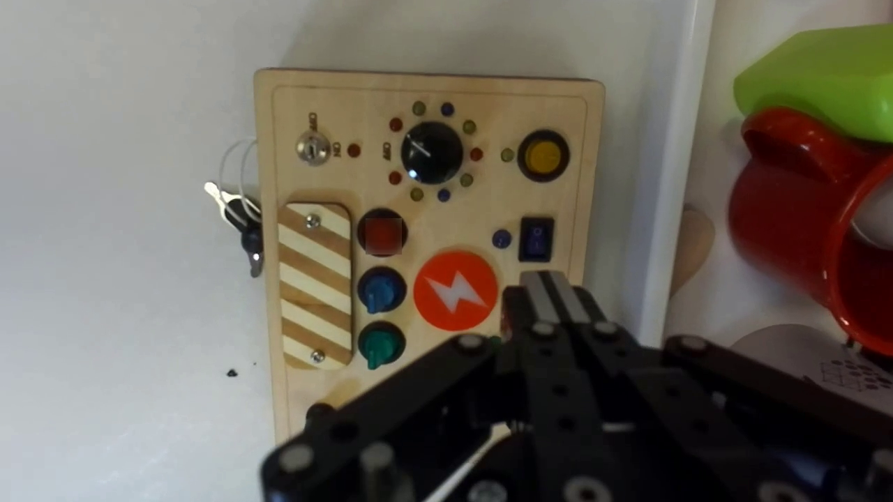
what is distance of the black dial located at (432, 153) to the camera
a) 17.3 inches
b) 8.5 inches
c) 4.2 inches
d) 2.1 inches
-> b
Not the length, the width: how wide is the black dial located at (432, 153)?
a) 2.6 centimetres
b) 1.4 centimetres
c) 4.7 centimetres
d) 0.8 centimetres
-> a
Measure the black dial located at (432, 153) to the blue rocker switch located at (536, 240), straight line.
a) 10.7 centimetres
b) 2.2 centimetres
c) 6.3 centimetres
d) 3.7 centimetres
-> c
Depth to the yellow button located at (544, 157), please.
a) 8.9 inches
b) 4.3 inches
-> a
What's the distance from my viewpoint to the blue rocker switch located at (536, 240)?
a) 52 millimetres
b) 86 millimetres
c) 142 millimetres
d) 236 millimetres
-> d
